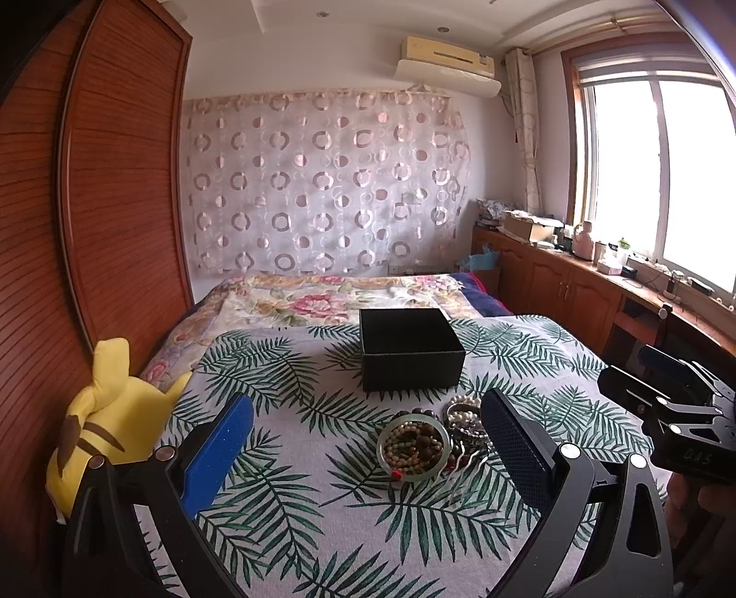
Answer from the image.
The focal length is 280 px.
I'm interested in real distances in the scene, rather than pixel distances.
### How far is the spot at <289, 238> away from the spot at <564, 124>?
235.7 cm.

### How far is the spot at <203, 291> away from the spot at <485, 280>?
226.3 cm.

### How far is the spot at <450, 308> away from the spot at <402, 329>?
88.5 cm.

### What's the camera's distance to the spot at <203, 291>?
210.1 cm.

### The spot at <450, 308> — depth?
126.1 cm.

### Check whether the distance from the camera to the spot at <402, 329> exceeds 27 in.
No.

